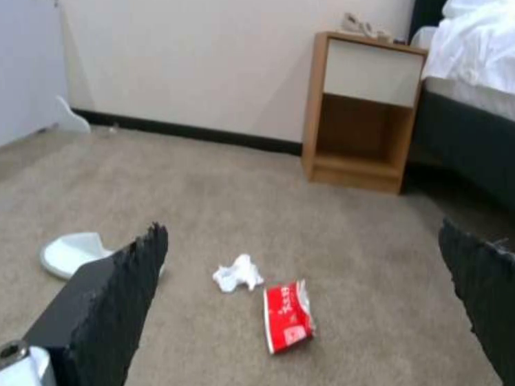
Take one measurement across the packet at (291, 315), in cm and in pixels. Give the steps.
Actual size: about 9.5 cm
Edges: (264, 321), (311, 312)
Size in pixels = sqrt((311 - 264)^2 + (321 - 312)^2) = 48 px
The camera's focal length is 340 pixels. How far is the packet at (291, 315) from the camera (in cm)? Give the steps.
Depth = focal length * actual size / size in pixels = 340 * 9.5 / 48 = 67.3 cm
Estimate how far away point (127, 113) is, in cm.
156.6
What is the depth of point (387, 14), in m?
1.455
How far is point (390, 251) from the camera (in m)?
0.990
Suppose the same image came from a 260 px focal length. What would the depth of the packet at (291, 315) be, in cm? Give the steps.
Depth = focal length * actual size / size in pixels = 260 * 9.5 / 48 = 51.5 cm
